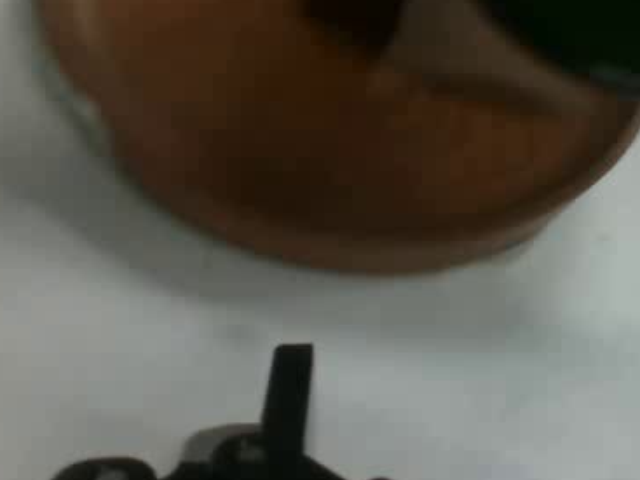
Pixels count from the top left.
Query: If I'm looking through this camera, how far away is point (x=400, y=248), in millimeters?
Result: 213 mm
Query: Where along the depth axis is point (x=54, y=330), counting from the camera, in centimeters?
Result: 20.5 cm
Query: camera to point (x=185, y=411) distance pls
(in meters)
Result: 0.200 m
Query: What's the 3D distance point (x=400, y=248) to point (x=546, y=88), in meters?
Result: 0.060 m
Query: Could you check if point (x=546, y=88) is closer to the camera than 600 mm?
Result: Yes
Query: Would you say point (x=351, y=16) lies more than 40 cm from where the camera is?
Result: No
